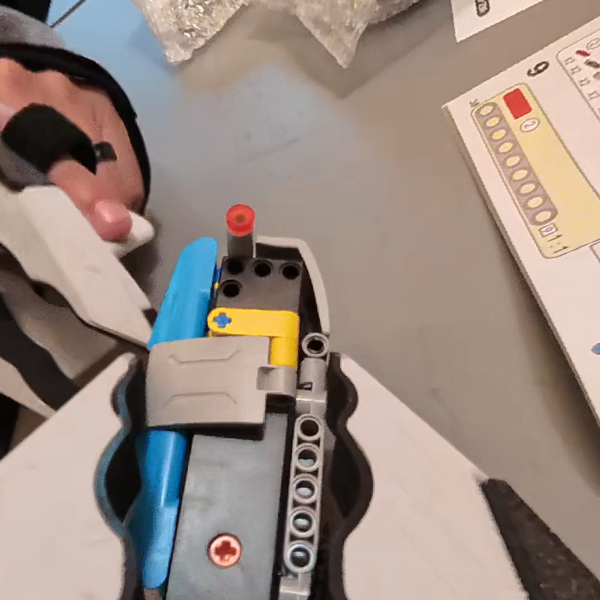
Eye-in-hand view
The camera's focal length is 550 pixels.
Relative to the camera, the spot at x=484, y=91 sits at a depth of 9.9 in.
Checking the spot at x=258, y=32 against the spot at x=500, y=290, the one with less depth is the spot at x=500, y=290.
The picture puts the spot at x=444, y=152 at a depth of 9.6 in.
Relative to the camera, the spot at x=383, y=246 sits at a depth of 9.1 in.
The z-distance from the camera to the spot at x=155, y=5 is 16.9 in.
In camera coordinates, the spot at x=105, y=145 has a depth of 10.0 in.
